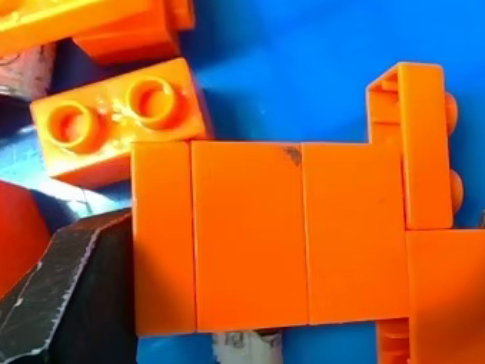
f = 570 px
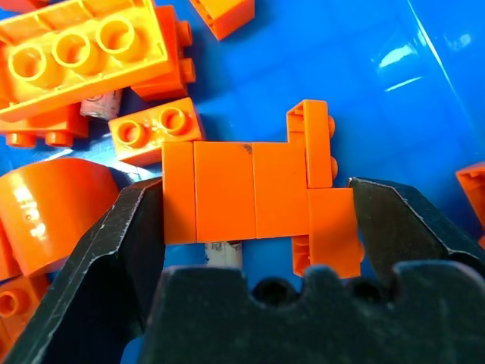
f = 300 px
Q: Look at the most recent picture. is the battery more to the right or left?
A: left
